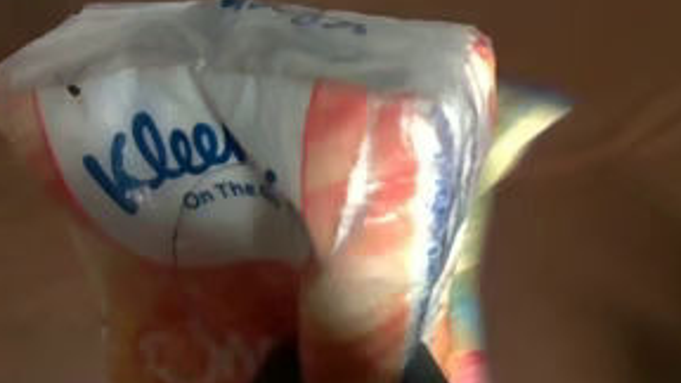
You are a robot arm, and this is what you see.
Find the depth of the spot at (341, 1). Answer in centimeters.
about 50.3 centimeters
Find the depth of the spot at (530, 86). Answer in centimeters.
about 53.9 centimeters
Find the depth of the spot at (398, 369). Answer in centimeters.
about 8.2 centimeters
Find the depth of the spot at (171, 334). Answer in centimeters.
about 10.3 centimeters
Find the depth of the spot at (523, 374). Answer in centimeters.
about 47.1 centimeters
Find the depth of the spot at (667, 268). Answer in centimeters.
about 53.5 centimeters
